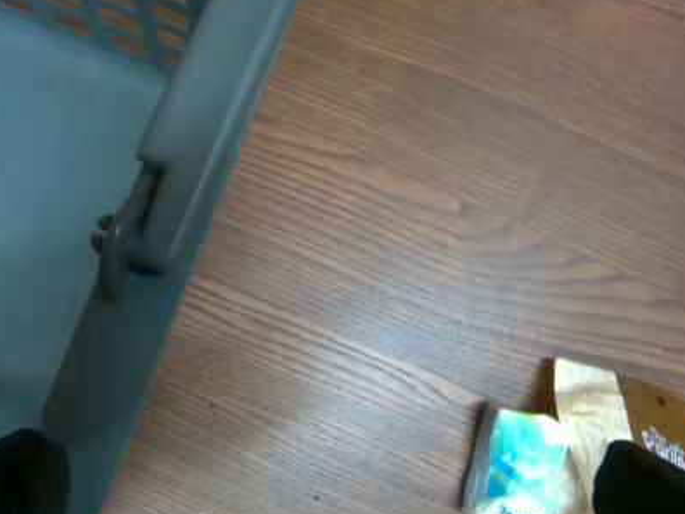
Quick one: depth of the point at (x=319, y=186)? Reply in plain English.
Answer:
The point at (x=319, y=186) appears at a camera distance of 39.5 cm.
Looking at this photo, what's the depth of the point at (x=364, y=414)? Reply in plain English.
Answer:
The camera is separated from the point at (x=364, y=414) by 37.6 cm.
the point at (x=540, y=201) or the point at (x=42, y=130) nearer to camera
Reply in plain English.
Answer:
Weighing the point at (x=540, y=201) against the point at (x=42, y=130) for camera distance, the nearer is the point at (x=42, y=130).
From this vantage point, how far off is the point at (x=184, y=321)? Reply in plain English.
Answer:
From the lens, the point at (x=184, y=321) is about 36.8 cm away.
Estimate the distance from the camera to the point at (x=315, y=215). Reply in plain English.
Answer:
Relative to the camera, the point at (x=315, y=215) sits at a depth of 39.1 cm.
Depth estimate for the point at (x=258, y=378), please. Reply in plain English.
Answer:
Seen from the camera, the point at (x=258, y=378) lies at a depth of 36.9 cm.
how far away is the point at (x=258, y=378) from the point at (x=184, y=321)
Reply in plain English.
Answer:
The point at (x=184, y=321) and the point at (x=258, y=378) are 6.2 cm apart.
